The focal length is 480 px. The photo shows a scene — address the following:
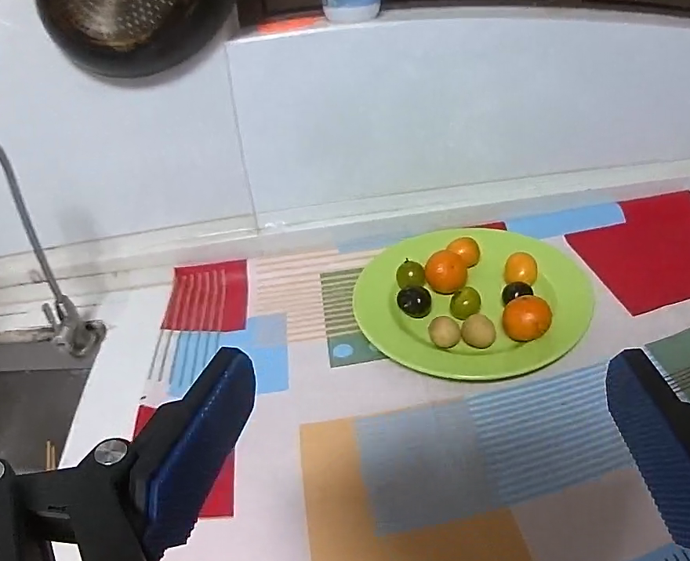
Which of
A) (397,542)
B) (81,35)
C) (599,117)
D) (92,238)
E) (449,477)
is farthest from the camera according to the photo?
(92,238)

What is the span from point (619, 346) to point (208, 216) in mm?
429

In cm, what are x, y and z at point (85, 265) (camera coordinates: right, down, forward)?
(-31.2, -0.9, 51.7)

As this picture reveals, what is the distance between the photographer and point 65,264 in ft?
1.70

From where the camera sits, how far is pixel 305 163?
1.593 ft

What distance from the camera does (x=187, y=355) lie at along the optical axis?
42.0 centimetres

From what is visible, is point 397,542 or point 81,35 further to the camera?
point 81,35

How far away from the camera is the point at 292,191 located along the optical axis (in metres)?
0.50

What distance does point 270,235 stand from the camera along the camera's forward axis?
51.4cm

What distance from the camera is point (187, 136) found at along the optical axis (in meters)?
0.46

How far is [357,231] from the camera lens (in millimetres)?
517

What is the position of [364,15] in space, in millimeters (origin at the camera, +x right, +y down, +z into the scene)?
(11, -253, 414)

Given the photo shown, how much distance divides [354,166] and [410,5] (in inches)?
7.45

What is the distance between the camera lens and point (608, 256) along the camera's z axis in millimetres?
464

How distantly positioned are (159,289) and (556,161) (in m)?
0.48

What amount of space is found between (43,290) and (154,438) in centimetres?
55.9

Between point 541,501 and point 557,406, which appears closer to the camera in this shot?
point 541,501

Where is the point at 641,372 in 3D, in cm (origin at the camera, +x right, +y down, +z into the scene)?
(6.4, 2.2, 9.0)

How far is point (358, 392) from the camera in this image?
373 millimetres

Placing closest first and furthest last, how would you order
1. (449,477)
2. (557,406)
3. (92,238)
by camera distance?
(449,477)
(557,406)
(92,238)

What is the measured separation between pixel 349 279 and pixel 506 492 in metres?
0.28

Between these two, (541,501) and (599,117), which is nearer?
(541,501)

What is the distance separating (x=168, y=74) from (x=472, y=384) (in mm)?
394
